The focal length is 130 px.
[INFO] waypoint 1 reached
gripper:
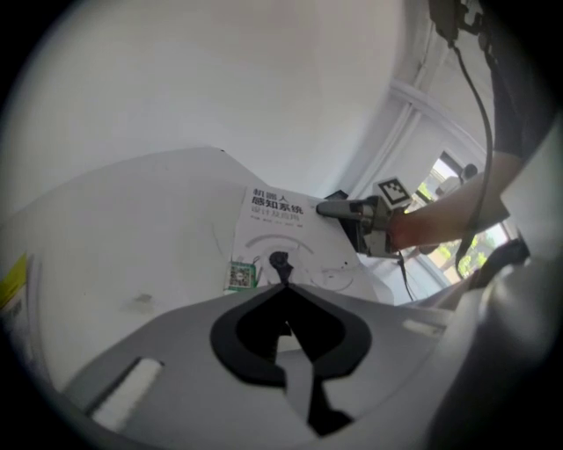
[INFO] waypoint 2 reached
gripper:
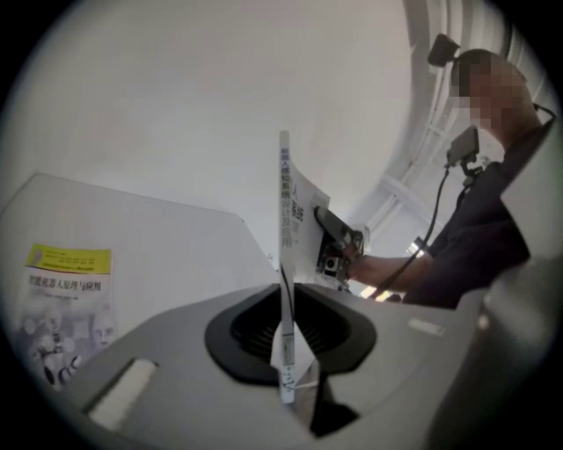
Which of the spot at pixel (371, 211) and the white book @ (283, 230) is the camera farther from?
The spot at pixel (371, 211)
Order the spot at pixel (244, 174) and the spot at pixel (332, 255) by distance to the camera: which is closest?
The spot at pixel (332, 255)
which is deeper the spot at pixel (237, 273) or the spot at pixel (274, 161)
The spot at pixel (274, 161)
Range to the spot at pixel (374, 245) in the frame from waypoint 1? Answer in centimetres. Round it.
23 centimetres
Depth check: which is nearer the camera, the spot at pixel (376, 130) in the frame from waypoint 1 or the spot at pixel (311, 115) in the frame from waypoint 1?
The spot at pixel (311, 115) in the frame from waypoint 1
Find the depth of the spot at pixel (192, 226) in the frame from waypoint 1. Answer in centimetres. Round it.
18 centimetres
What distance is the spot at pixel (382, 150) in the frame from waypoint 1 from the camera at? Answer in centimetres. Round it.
137 centimetres
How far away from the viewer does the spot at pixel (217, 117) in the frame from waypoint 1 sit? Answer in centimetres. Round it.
31 centimetres
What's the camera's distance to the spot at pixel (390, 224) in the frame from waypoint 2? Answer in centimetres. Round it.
172 centimetres
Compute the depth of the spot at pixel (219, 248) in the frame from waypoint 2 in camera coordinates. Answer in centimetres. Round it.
37 centimetres
